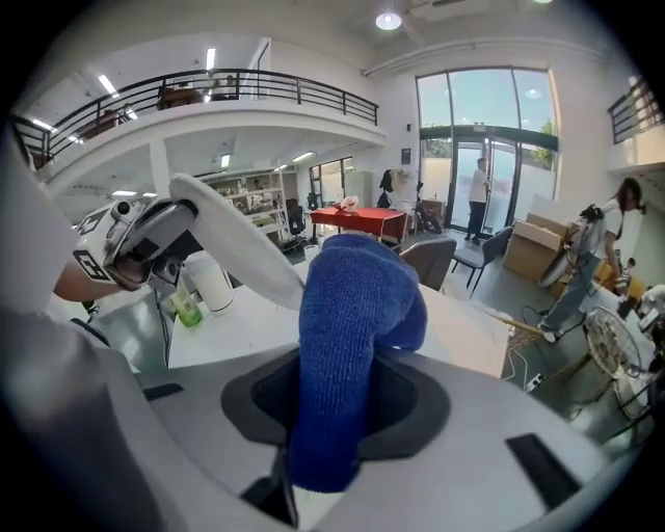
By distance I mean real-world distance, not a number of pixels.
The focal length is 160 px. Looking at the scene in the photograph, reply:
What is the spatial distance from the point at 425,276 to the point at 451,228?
3.984m

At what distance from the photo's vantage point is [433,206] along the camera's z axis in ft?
11.032

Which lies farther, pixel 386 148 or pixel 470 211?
pixel 386 148

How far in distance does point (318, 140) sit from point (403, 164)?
2.427m

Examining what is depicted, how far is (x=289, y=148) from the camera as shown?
3952 millimetres

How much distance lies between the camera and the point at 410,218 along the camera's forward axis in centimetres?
324.7

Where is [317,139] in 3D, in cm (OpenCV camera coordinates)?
(-52.3, -345.1, 354.3)

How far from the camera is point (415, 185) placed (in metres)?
3.583

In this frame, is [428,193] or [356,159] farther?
[356,159]

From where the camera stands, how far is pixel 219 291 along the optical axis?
14.48 inches

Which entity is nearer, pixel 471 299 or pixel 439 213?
pixel 471 299

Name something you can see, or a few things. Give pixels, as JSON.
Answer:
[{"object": "blue cloth", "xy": [353, 342]}]

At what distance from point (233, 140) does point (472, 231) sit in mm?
5823

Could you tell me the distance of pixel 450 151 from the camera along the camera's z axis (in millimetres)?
2819

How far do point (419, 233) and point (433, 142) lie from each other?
247.6 cm

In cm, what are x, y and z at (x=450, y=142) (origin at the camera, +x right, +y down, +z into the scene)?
(277.8, -304.5, 272.2)

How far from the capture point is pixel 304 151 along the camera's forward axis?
459.1cm

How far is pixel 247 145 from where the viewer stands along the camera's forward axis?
3003 millimetres
